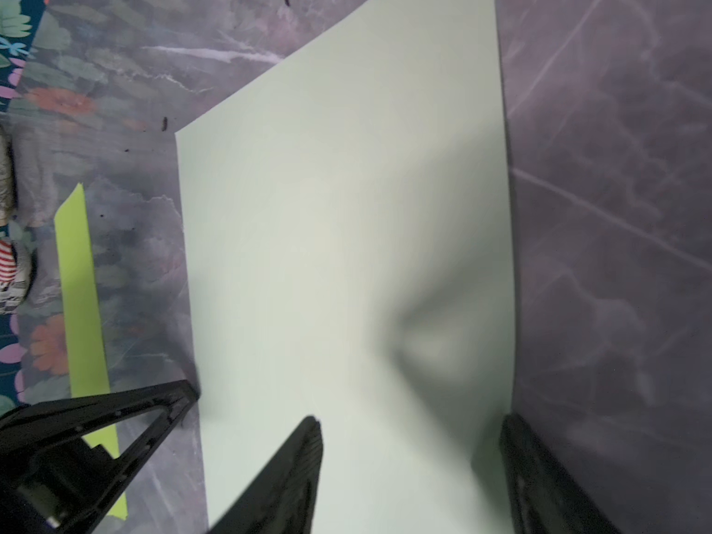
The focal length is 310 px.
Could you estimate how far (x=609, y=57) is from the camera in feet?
0.222

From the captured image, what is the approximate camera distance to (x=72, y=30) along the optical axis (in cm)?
32.9

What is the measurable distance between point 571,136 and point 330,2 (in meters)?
0.106

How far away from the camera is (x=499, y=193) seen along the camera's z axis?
87 mm

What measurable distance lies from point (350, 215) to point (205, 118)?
0.118 meters

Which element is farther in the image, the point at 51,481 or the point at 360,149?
the point at 51,481

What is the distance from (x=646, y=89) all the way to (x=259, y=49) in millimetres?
155

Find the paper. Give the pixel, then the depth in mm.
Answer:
[343, 225], 125 mm

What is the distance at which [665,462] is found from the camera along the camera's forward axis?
67 mm

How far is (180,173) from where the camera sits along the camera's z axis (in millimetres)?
208

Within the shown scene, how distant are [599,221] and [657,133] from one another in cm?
2.2

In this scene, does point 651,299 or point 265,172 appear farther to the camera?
point 265,172

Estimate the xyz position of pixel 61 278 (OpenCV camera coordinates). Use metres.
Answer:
(-0.314, 0.010, 0.394)

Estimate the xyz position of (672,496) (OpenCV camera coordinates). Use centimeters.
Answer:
(7.7, 5.2, 6.6)

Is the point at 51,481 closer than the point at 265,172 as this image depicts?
No

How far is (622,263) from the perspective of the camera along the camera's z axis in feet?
0.227

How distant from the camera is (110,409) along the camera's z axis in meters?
0.184

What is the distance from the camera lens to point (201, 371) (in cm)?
20.6
